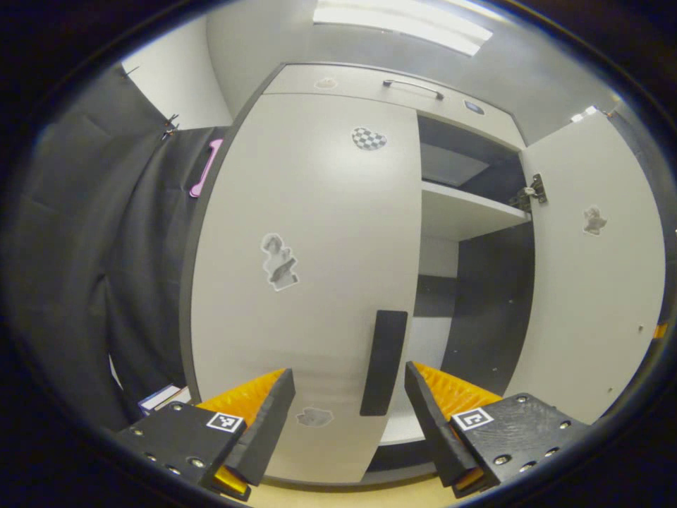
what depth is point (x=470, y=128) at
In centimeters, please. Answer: Along the camera's viewing axis, point (x=470, y=128) is 29.7 cm out.
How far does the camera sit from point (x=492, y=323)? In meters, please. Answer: In camera coordinates, point (x=492, y=323) has a depth of 0.394 m.
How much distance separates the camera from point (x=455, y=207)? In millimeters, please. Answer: Point (x=455, y=207) lies at roughly 341 mm from the camera.
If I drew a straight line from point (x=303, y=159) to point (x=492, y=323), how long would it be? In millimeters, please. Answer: The vector from point (x=303, y=159) to point (x=492, y=323) has a length of 511 mm.
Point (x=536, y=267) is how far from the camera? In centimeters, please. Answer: The camera is separated from point (x=536, y=267) by 28.6 cm.
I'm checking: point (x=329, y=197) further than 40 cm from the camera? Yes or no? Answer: No
